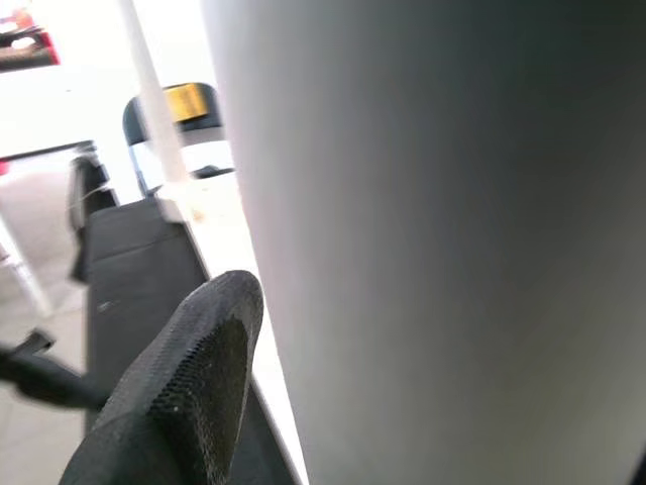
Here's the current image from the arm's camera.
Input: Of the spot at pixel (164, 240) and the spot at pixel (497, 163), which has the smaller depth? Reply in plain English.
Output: Of the spot at pixel (497, 163) and the spot at pixel (164, 240), the one nearer the lens is the spot at pixel (497, 163).
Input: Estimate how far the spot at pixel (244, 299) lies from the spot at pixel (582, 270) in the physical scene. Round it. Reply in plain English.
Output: The vector from the spot at pixel (582, 270) to the spot at pixel (244, 299) has a length of 6 centimetres.
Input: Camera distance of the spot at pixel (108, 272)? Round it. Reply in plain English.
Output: The distance between the camera and the spot at pixel (108, 272) comes out to 41 centimetres.
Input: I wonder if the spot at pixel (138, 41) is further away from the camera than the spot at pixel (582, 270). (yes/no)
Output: Yes.
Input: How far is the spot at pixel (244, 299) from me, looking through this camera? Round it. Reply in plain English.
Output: The spot at pixel (244, 299) is at a depth of 8 centimetres.
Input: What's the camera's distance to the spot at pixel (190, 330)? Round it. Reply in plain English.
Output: From the viewpoint of this photo, the spot at pixel (190, 330) is 7 centimetres away.
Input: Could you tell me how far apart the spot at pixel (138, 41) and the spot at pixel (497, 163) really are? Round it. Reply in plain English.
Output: The spot at pixel (138, 41) and the spot at pixel (497, 163) are 49 centimetres apart.
